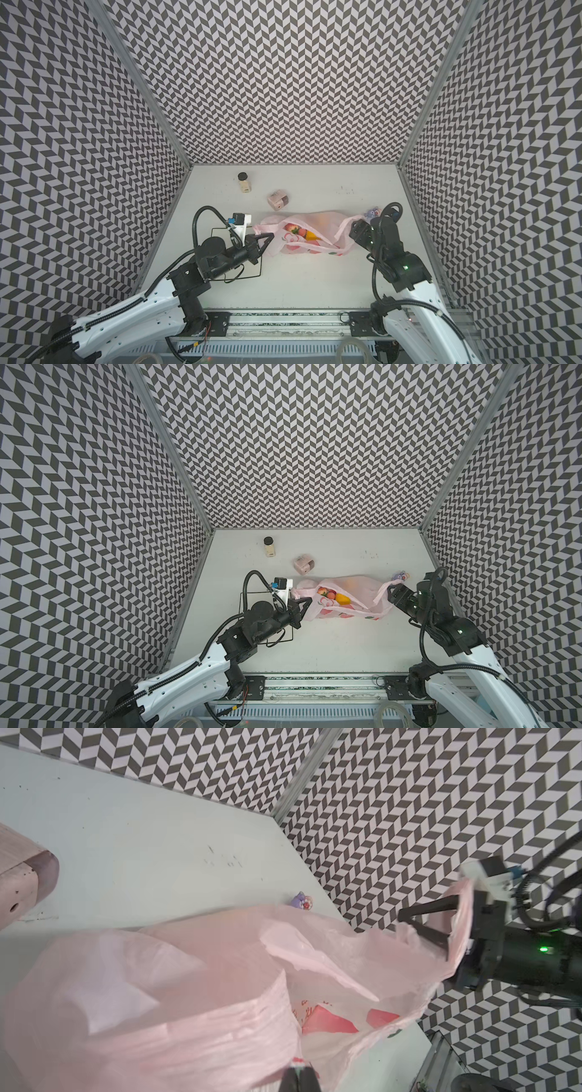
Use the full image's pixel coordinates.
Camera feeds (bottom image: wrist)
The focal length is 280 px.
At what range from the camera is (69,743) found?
1.543 ft

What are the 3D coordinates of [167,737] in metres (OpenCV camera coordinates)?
(-0.235, -0.309, 0.553)

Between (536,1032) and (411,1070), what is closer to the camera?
(411,1070)

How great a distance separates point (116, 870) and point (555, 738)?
773mm

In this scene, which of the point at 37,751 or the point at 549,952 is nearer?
the point at 549,952

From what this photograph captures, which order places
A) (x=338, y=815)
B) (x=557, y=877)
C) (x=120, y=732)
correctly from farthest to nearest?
(x=338, y=815), (x=557, y=877), (x=120, y=732)

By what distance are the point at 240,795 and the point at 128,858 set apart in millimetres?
423

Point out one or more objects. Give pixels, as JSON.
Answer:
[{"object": "bag", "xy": [184, 995]}]

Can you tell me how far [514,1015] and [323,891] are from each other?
1.697 feet

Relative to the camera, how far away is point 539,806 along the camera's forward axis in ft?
1.789

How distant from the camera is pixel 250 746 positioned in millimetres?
673

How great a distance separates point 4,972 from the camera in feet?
0.809

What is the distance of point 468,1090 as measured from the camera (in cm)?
36.3

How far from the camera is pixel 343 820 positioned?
0.784 metres

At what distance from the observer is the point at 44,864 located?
277mm

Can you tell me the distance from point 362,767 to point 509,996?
603mm

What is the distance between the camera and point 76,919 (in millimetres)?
313

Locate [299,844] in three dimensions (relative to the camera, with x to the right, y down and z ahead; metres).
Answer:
(0.028, -0.188, 0.878)
